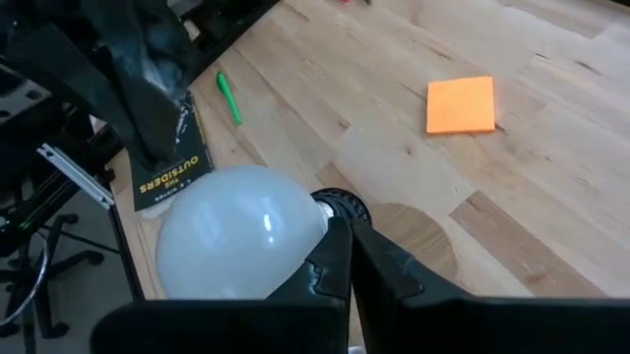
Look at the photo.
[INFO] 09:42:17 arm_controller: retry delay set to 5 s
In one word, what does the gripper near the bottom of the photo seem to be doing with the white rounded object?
Grasping

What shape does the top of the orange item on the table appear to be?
Roughly square

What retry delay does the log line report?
The retry delay is set to 5 seconds.

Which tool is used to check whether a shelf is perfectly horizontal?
A spirit level

By how much does the camera's distance to pixel x=89, y=319 exceed its distance to the globe at pixel x=241, y=231, in metres? Round it.
1.46 metres

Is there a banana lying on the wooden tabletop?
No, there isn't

